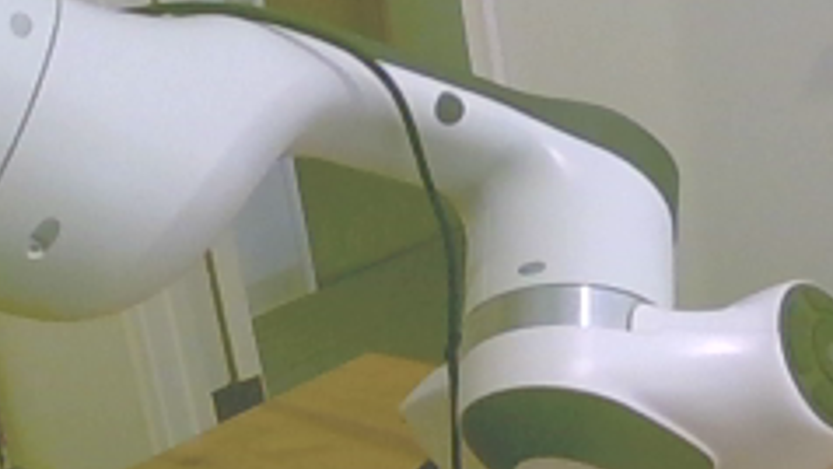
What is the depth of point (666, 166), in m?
0.64
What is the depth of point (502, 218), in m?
0.60
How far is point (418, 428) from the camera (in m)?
0.74
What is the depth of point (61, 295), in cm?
44.9
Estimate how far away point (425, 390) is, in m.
0.73
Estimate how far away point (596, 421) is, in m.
0.55
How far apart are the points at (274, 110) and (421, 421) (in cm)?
28.5
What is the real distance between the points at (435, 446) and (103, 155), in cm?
35.1
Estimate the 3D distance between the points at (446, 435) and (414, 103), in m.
0.23
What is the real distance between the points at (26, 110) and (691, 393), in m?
0.28
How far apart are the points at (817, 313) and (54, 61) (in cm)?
32.4
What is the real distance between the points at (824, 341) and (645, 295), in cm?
7.8
